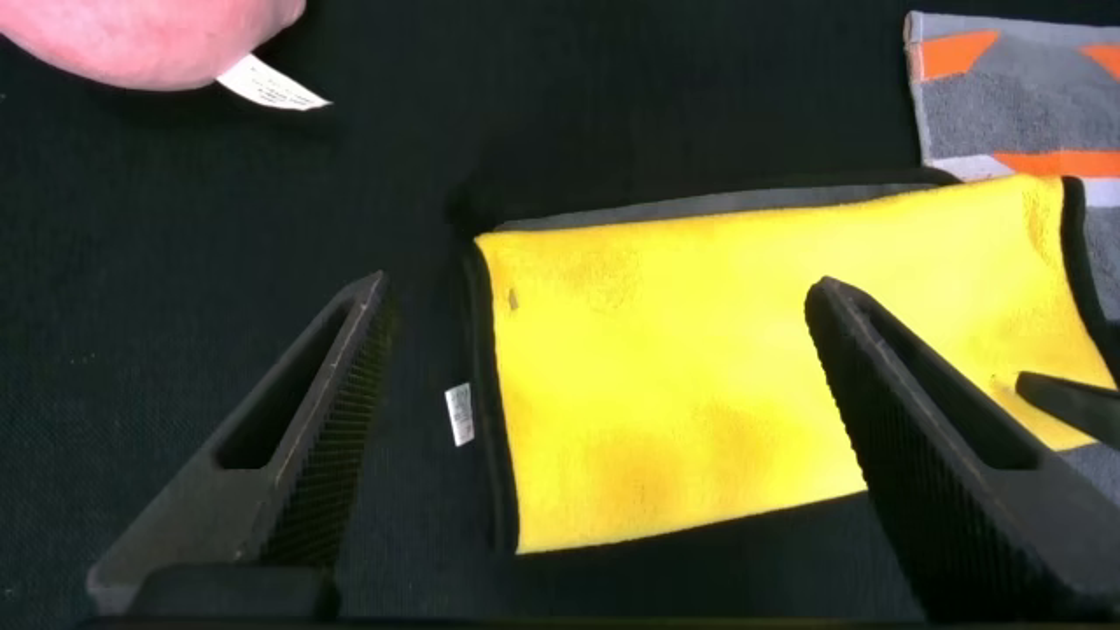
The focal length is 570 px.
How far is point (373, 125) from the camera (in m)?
0.268
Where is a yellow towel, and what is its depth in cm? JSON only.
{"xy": [674, 429], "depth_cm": 24.7}
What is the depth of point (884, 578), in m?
0.268
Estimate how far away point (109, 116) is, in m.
0.252
